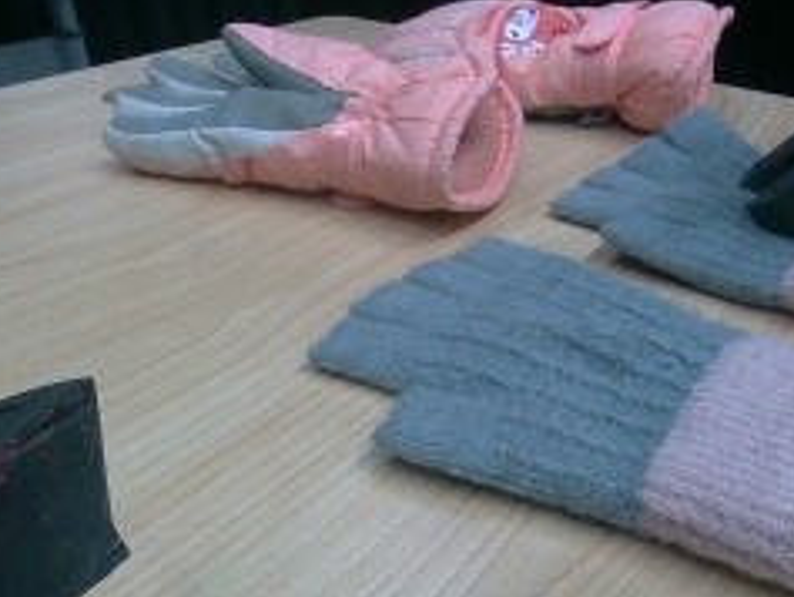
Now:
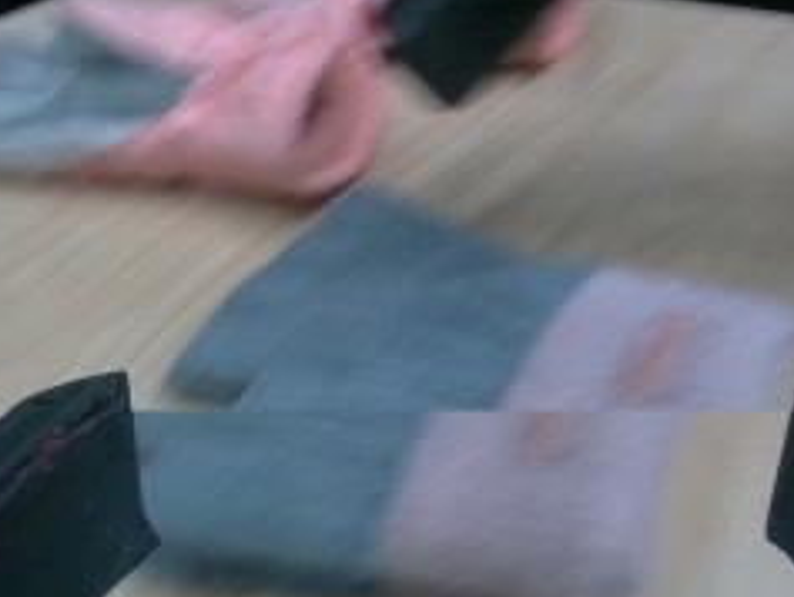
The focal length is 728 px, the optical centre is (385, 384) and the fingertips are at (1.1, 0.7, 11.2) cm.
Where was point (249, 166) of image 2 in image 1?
[398, 179]
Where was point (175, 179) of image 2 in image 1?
[316, 190]
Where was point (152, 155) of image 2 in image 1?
[298, 164]
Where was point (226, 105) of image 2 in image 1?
[376, 125]
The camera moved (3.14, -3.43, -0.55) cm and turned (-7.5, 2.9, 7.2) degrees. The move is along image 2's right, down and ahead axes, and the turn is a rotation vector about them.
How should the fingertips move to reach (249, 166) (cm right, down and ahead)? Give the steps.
In image 1: (398, 179)
Lens distortion: small
With the camera's turn undone = (398, 179) rotated by (7.5, -2.9, -7.2) degrees = (328, 74)
Disparity in y = 74 - 166 = -92 px
Pixels from centre = 74 - 384 = -310 px
Depth = (focal length * move down - pixels from centre * move ahead) / disparity = (728 * (-3.43) - (-310) * (-0.55)) / (-92) = (-2497.04 - 170.5) / (-92) = -2667.54 / (-92) = 29.0 cm
Right of the camera = (x - centre x) * depth / focal length = (249 - 385) * 29.0 / 728 = -5.4 cm
Down from the camera = (y - centre y) * depth / focal length = (166 - 384) * 29.0 / 728 = -8.7 cm
From the fingertips = (right, down, depth) - fingertips = (-5.4, -8.7, 29.0) - (1.1, 0.7, 11.2) = (-6.5, -9.4, 17.8) cm
If I closed now, would that point be between the fingertips? no
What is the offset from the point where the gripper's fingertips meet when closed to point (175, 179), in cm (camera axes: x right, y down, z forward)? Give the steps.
In image 1: (316, 190)
Lens distortion: small
With the camera's turn undone = (316, 190) rotated by (7.5, -2.9, -7.2) degrees = (243, 95)
Disparity in y = 95 - 179 = -84 px
Pixels from centre = 95 - 384 = -289 px
Depth = (focal length * move down - pixels from centre * move ahead) / disparity = (728 * (-3.43) - (-289) * (-0.55)) / (-84) = (-2497.04 - 158.95) / (-84) = -2655.99 / (-84) = 31.6 cm
Right of the camera = (x - centre x) * depth / focal length = (175 - 385) * 31.6 / 728 = -9.1 cm
Down from the camera = (y - centre y) * depth / focal length = (179 - 384) * 31.6 / 728 = -8.9 cm
From the fingertips = (right, down, depth) - fingertips = (-9.1, -8.9, 31.6) - (1.1, 0.7, 11.2) = (-10.2, -9.6, 20.4) cm
If I closed now, would that point be between the fingertips? no
